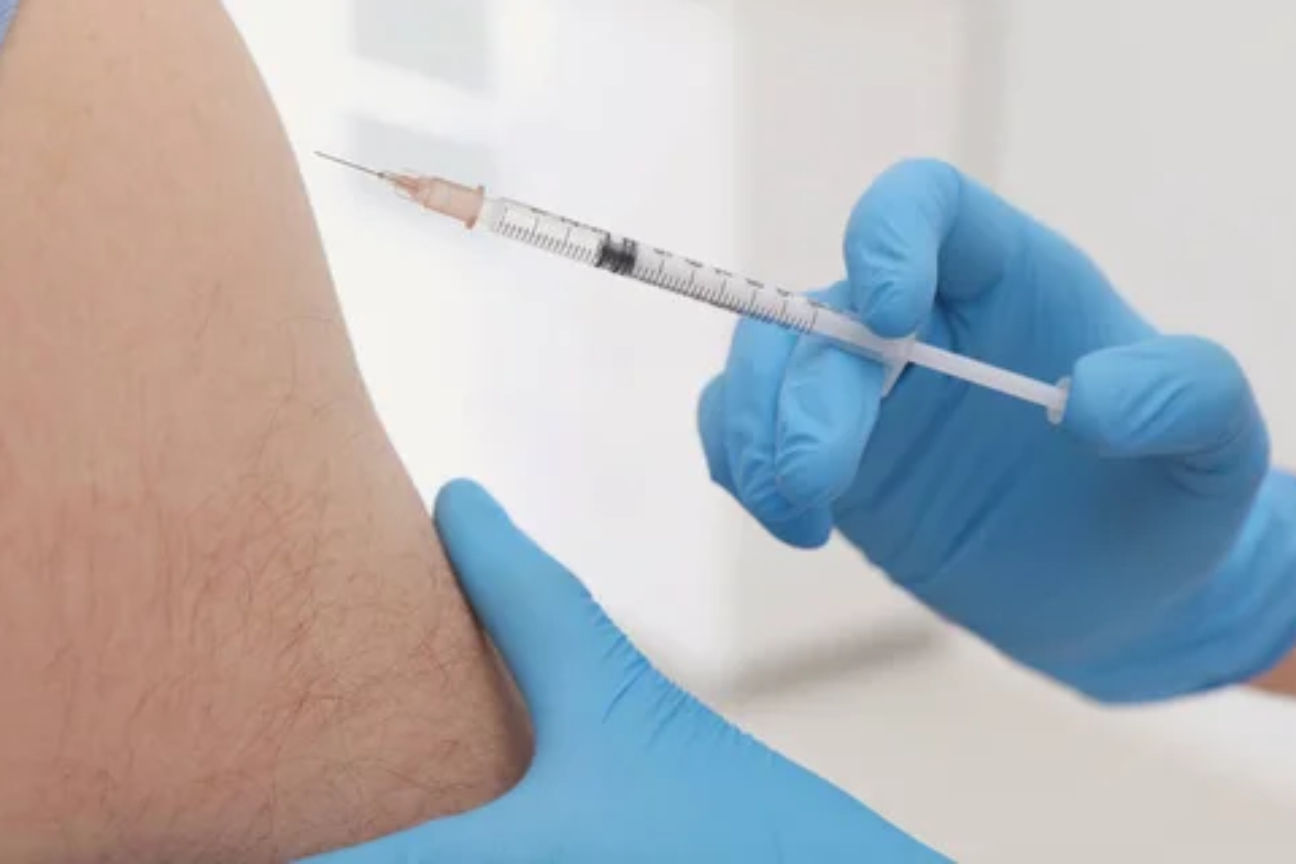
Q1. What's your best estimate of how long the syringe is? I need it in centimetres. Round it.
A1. roughly 15 cm

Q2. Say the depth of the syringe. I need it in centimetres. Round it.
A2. roughly 51 cm

